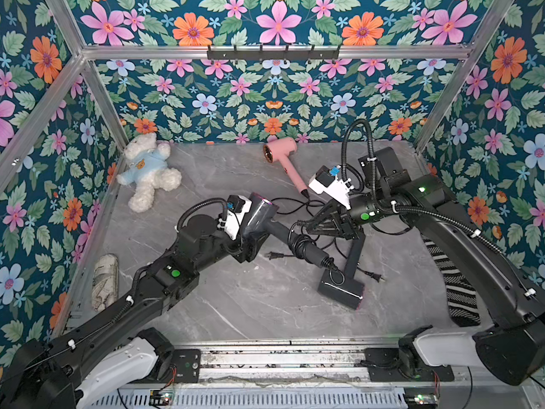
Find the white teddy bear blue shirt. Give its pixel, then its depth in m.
(146, 158), 1.067 m
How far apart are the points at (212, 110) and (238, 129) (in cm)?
12.5
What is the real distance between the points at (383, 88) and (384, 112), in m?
0.11
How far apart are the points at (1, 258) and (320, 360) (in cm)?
78.1
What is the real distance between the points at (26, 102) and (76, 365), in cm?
64.2
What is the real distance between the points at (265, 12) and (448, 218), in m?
0.71
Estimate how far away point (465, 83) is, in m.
1.01
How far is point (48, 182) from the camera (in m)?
0.85
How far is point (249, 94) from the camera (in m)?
1.09
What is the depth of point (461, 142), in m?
1.03
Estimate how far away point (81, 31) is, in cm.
91.8
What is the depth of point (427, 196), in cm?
50.1
